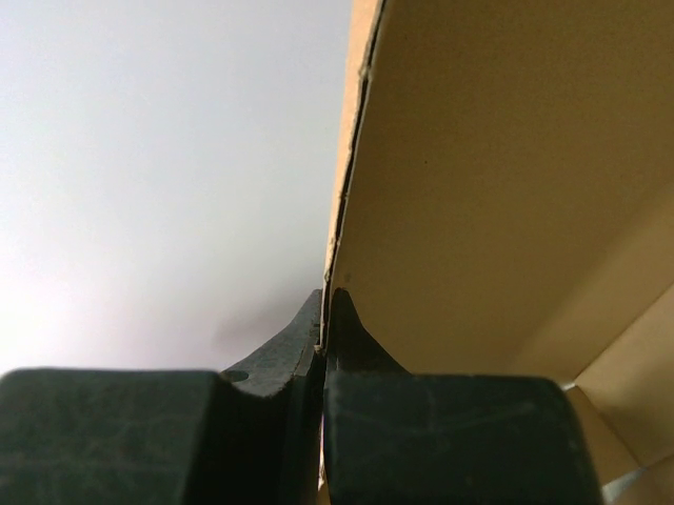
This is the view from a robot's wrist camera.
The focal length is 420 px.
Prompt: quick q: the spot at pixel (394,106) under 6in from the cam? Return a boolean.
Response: true

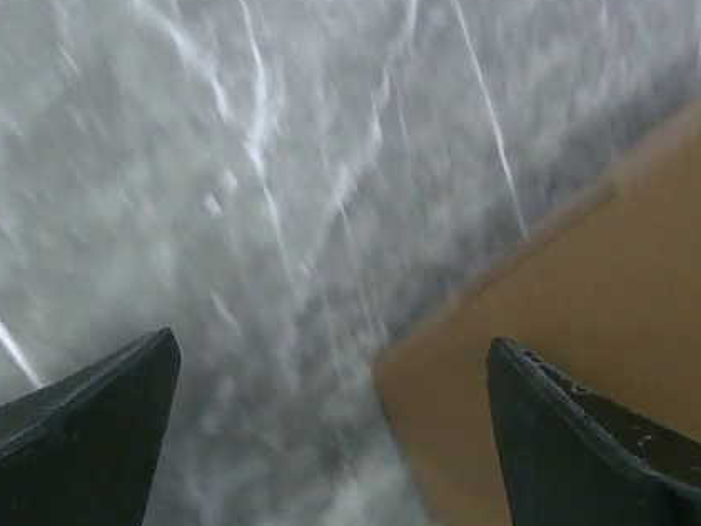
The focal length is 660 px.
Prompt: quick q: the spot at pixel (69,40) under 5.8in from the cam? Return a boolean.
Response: false

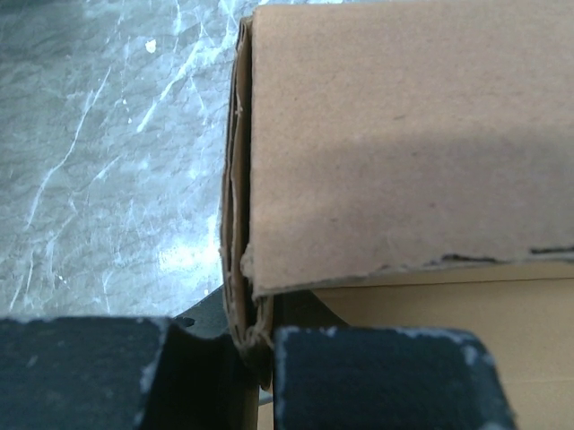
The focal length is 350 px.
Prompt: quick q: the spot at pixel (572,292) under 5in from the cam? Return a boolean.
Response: false

